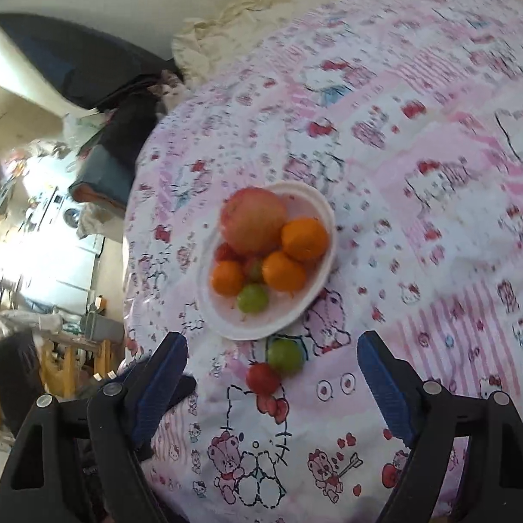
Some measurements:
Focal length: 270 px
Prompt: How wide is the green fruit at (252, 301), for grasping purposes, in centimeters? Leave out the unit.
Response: 3.4

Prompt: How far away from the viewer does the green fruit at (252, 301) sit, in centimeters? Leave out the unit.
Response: 28.1

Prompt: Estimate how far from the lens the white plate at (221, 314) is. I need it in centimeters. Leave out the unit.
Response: 31.2

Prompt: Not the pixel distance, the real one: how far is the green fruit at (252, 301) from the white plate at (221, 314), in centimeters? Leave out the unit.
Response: 5.5

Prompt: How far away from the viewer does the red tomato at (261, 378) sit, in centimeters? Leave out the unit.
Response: 23.0

